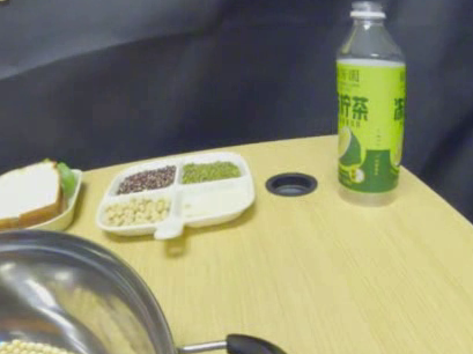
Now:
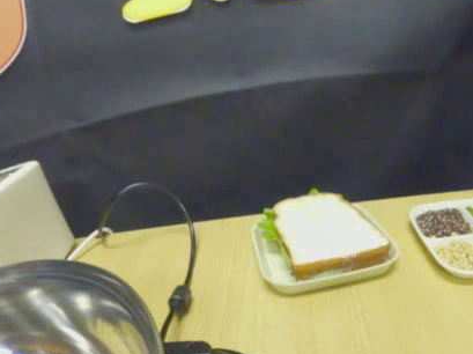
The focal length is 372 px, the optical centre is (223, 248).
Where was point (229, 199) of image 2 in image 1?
hidden
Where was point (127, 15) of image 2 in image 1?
out of view
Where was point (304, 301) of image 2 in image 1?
out of view
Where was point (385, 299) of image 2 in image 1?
hidden
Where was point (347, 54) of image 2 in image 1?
[106, 28]
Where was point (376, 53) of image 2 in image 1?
[136, 23]
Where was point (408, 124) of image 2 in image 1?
[173, 88]
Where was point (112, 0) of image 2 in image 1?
out of view
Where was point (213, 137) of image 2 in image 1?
out of view
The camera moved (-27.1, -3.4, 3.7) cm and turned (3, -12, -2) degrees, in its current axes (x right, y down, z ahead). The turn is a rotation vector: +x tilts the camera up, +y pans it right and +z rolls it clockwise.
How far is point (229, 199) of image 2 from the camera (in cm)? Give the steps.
In image 1: hidden, so can't triangulate
Depth ≈ 65.9 cm
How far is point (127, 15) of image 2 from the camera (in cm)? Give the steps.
In image 1: out of view, so can't triangulate
Depth ≈ 49.4 cm
